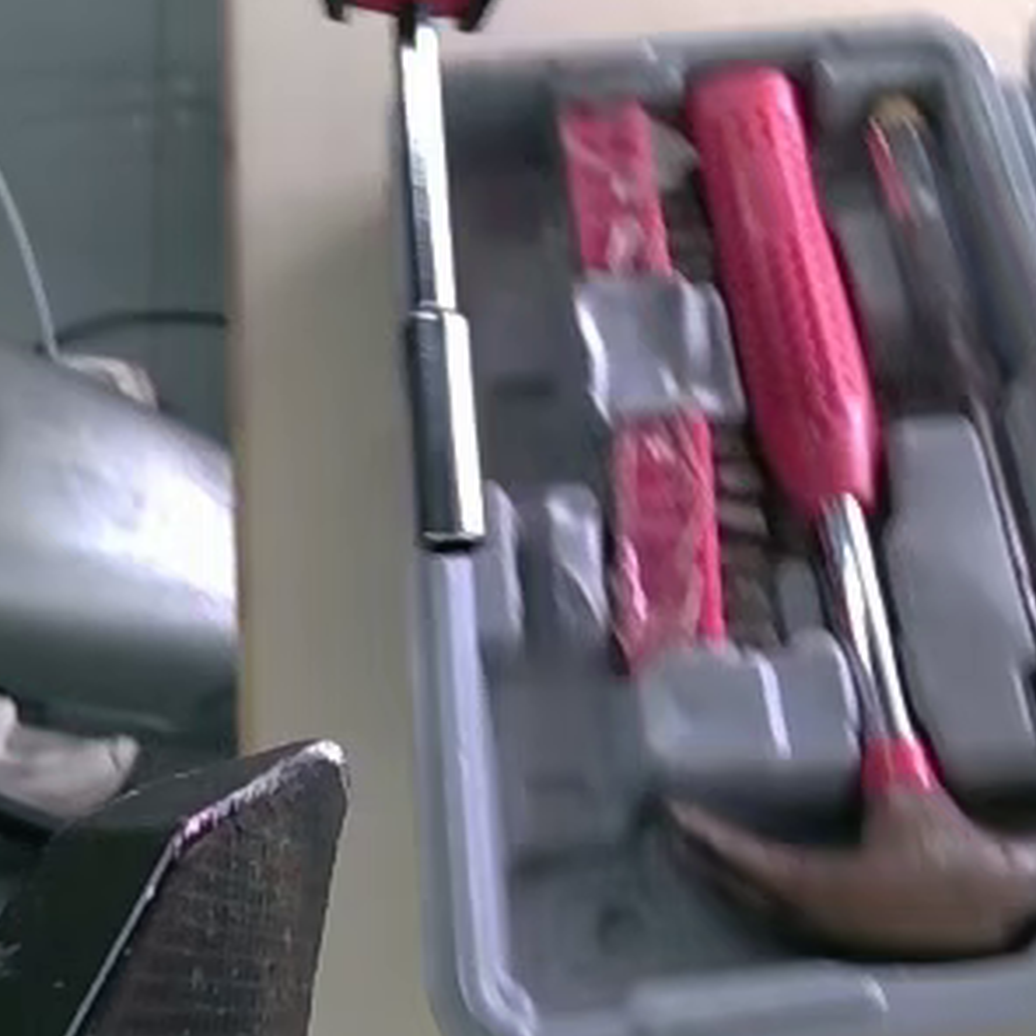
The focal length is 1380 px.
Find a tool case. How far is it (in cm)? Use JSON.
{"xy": [589, 957], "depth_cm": 20.5}
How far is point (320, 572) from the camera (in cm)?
24.5
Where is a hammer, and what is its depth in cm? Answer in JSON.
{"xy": [939, 887], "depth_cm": 20.3}
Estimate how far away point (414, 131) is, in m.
0.201
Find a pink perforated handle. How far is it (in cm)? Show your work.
Location: (806, 376)
Opposite edges: (731, 304), (843, 276)
Span in pixels = √((843 - 731)² + (304 - 276)²) = 115 px
Actual span ≈ 2.1 cm
Depth = focal length × actual span / span in pixels = 1380 × 2.1 / 115 = 25.2 cm
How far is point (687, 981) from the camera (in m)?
0.201
